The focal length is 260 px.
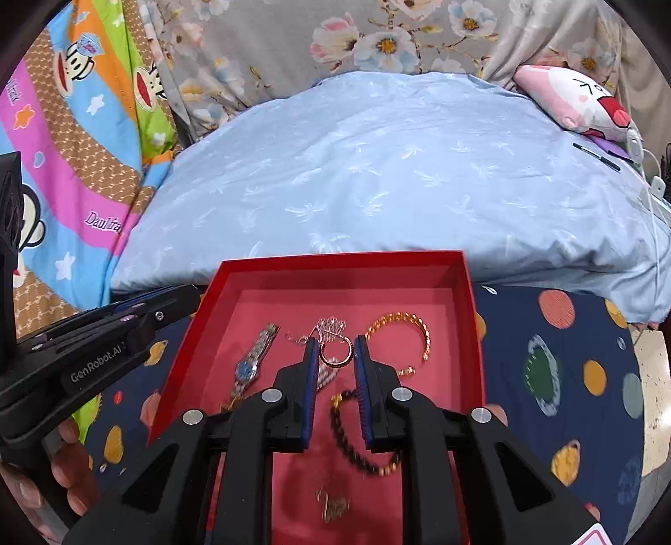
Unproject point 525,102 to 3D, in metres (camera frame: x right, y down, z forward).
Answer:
(0.589, -0.562, 0.497)

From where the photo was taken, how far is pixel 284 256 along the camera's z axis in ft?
0.789

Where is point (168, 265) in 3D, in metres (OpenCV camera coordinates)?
(-0.233, -0.023, 0.305)

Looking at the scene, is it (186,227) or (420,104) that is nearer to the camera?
(186,227)

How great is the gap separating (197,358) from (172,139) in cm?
85.1

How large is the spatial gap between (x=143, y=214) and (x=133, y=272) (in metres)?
0.222

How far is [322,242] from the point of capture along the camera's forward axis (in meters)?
0.261

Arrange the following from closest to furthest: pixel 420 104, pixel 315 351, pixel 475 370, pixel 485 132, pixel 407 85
pixel 315 351 < pixel 475 370 < pixel 485 132 < pixel 420 104 < pixel 407 85

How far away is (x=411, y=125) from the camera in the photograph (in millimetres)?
434

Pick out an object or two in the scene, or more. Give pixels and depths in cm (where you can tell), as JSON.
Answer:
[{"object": "cartoon blanket", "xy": [63, 147]}, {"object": "red tray", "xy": [344, 262], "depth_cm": 23.2}, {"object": "pink plush pillow", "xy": [575, 97]}, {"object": "silver chain", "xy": [331, 325]}, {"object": "gold bangle", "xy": [401, 331]}, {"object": "dark bead bracelet", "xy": [361, 449]}]

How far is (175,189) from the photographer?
48.4 cm

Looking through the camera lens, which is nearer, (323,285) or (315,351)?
(315,351)

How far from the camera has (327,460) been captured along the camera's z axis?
161 mm

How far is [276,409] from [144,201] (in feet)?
2.083

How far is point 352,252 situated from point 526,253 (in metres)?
0.179

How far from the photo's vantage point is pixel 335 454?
0.163 meters

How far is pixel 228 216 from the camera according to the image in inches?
13.42

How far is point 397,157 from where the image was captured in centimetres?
35.1
